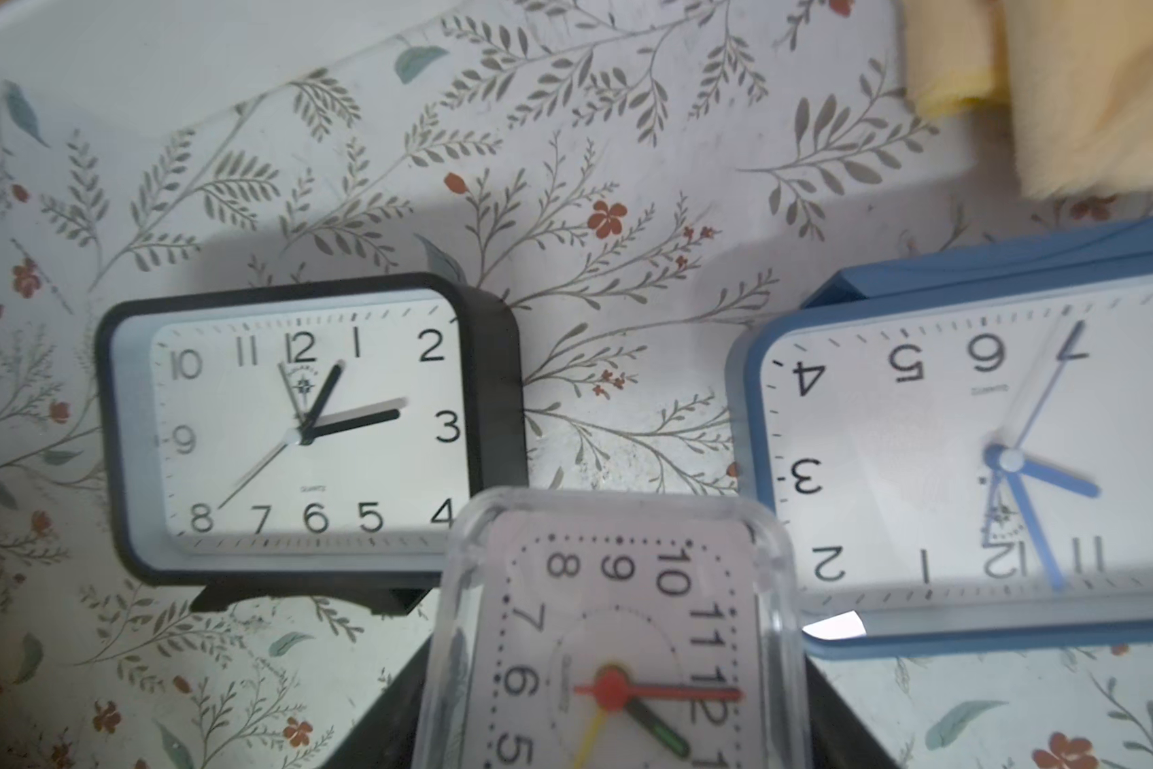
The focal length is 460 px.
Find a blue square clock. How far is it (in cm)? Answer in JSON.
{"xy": [1000, 446], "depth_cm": 13.7}
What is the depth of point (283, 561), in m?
0.17
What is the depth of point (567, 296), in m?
0.18
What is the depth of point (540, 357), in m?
0.18
